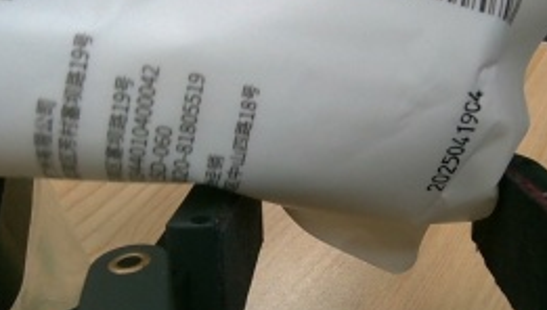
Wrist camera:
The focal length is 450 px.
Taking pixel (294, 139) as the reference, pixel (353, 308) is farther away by 9.5cm.
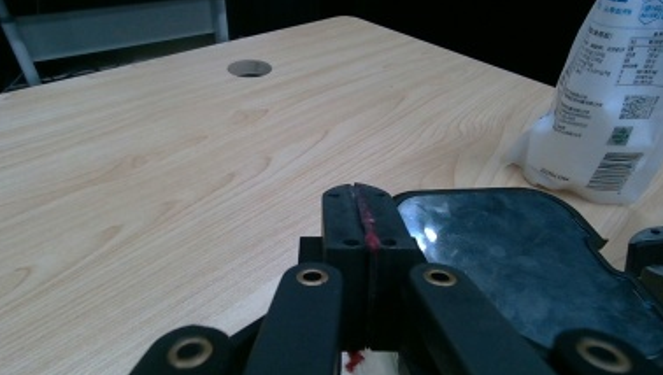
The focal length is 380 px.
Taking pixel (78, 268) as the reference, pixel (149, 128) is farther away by 11.3cm.
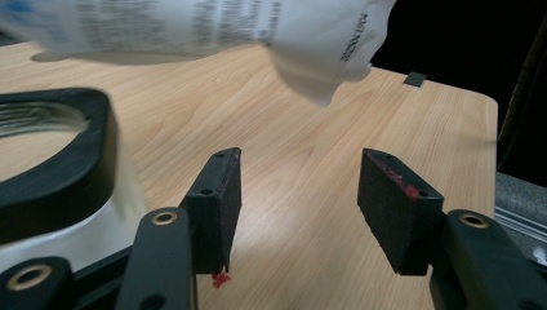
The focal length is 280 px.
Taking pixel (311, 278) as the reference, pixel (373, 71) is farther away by 23.0cm.
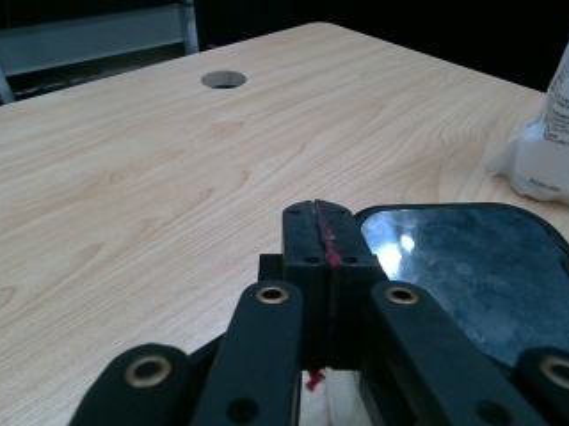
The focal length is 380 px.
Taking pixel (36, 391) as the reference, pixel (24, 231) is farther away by 7.2cm.
